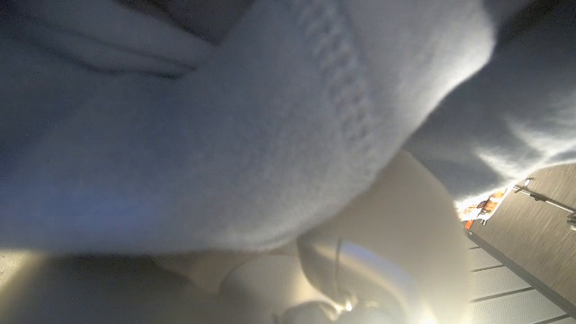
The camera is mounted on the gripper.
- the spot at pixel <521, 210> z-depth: 1.68 metres
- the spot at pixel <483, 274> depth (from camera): 1.69 metres
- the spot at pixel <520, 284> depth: 1.61 metres
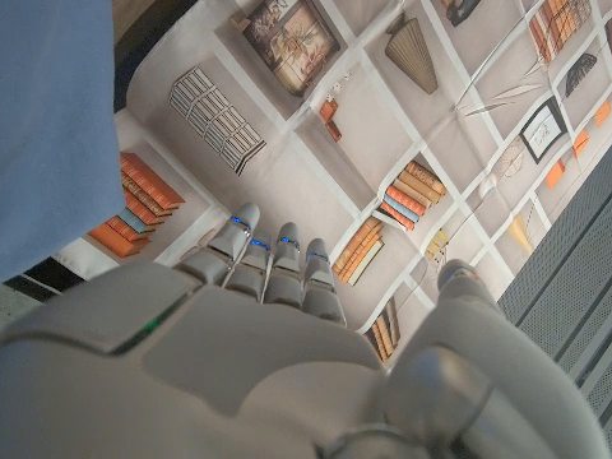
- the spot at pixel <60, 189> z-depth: 0.24 metres
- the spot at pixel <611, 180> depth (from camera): 1.27 metres
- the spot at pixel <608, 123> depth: 0.65 metres
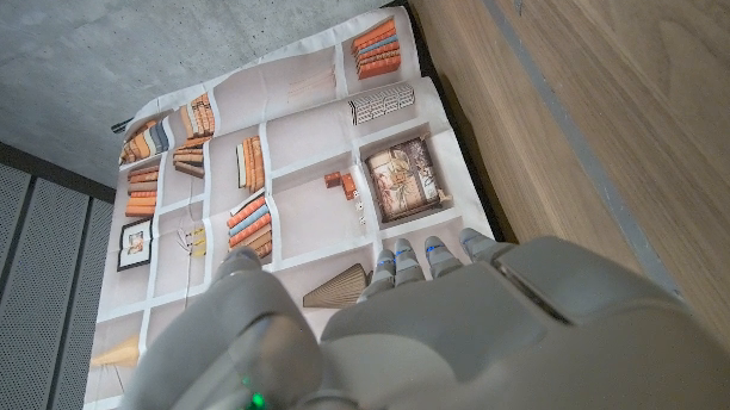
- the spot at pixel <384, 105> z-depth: 0.56 metres
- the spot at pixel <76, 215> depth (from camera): 1.13 metres
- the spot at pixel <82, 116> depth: 0.97 metres
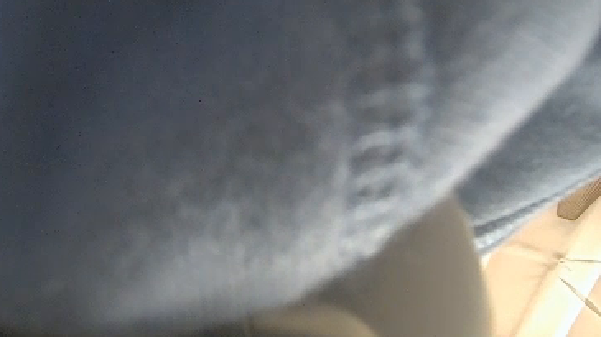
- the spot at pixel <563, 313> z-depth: 0.60 metres
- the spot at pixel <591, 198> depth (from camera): 0.53 metres
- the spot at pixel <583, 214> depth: 0.54 metres
